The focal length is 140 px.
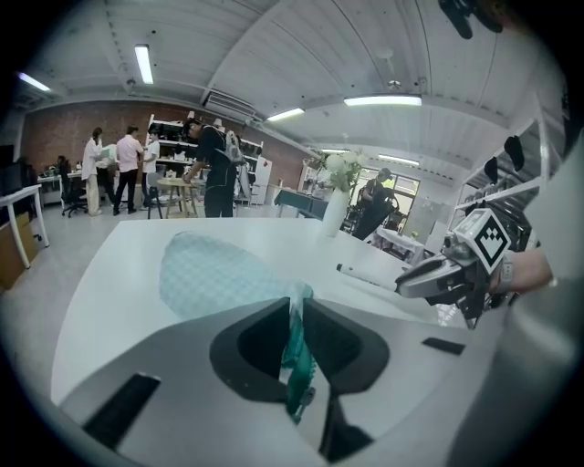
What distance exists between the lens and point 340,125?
3.17m

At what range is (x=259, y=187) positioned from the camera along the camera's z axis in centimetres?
422.5

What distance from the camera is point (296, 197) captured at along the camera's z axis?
230.5 centimetres

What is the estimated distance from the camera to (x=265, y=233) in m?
0.41

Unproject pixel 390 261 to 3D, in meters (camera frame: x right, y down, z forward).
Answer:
(0.338, 0.102, 0.430)

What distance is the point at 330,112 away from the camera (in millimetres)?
2667

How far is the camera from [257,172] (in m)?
4.07

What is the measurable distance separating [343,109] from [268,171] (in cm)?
286.1

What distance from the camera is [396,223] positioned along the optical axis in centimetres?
442.3

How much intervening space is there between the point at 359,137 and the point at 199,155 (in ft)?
14.36

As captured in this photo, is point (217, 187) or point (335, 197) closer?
point (335, 197)

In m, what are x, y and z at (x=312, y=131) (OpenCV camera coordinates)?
(0.594, -3.447, 4.060)

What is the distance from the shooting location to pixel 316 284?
243 millimetres

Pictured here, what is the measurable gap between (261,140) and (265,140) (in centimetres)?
17.8

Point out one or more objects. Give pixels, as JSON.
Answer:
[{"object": "pencil pouch", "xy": [214, 273]}]

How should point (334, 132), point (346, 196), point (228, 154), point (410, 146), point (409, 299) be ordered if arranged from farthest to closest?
point (334, 132) → point (410, 146) → point (228, 154) → point (346, 196) → point (409, 299)

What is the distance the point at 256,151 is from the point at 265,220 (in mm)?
4134

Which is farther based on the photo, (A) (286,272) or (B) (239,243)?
(B) (239,243)
